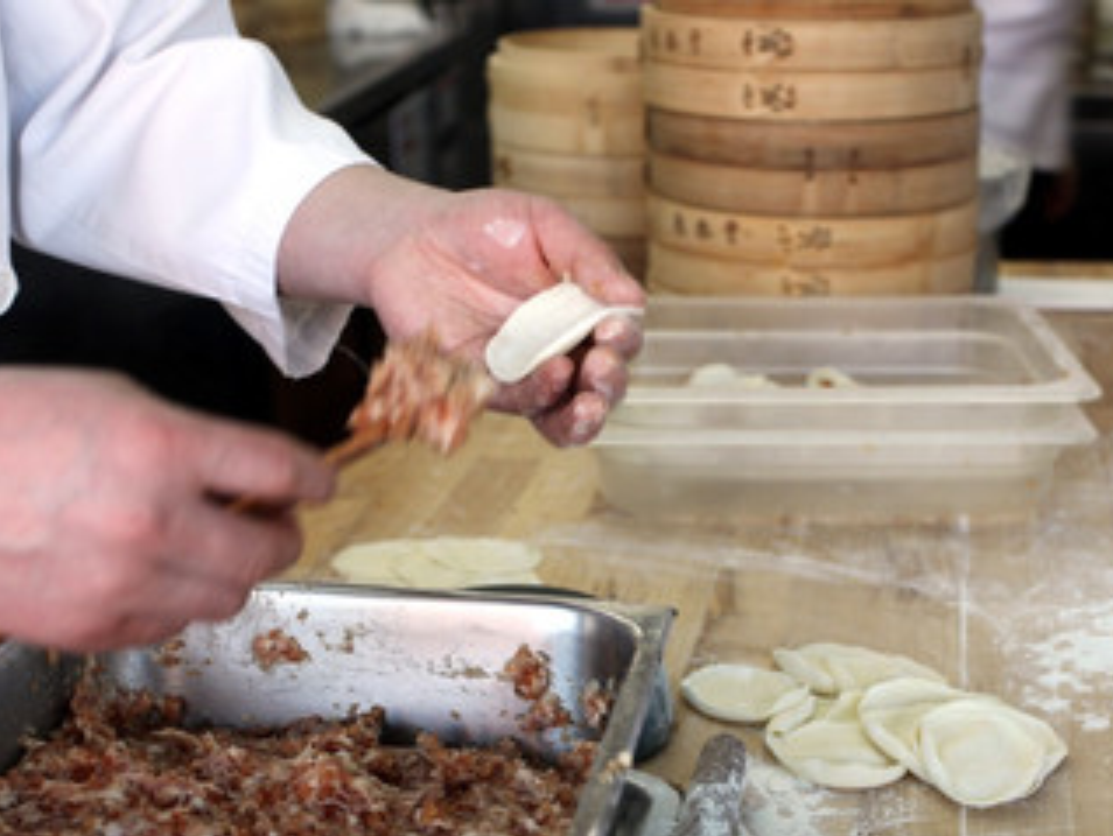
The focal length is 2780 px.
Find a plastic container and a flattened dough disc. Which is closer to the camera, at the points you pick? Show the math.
Plastic container: pixel (859, 431), depth ~ 184.2 cm
Flattened dough disc: pixel (985, 750), depth ~ 153.0 cm
Compare the depths: 153.0 < 184.2
Answer: flattened dough disc
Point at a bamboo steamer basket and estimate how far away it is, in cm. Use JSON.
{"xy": [813, 141], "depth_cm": 204.3}
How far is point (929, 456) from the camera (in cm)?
184.1
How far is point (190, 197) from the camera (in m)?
1.591
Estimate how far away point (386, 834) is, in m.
1.351
